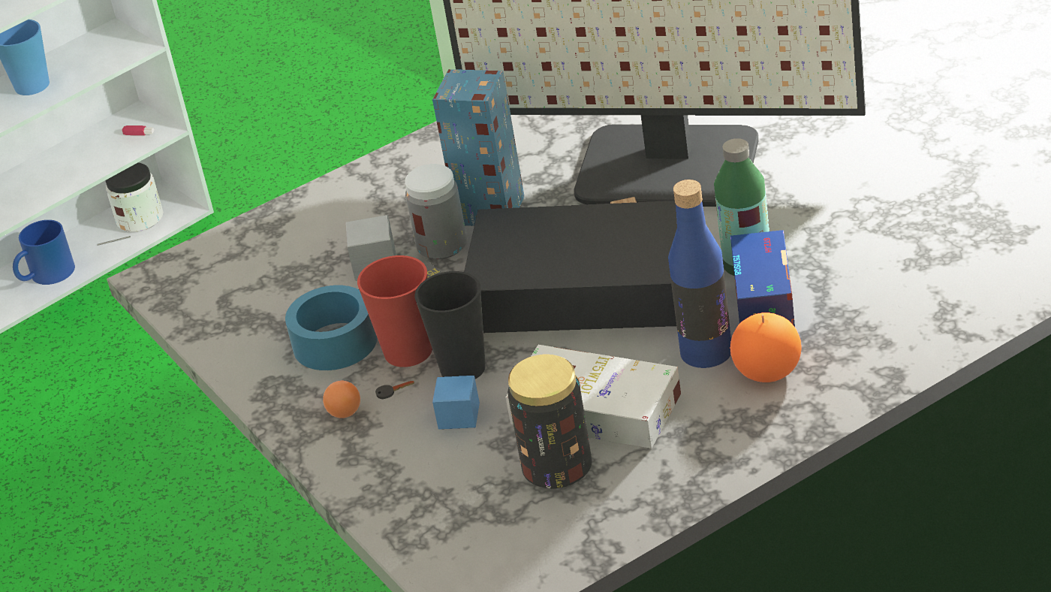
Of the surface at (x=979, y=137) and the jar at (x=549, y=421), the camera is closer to the jar at (x=549, y=421).
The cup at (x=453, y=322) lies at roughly 9 ft from the camera.
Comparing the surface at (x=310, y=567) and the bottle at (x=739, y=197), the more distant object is the surface at (x=310, y=567).
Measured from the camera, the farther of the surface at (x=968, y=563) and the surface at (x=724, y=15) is the surface at (x=724, y=15).
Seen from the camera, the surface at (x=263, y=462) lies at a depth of 12 ft.
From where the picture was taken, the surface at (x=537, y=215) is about 9 ft away.
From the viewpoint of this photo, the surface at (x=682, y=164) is 10 ft away.
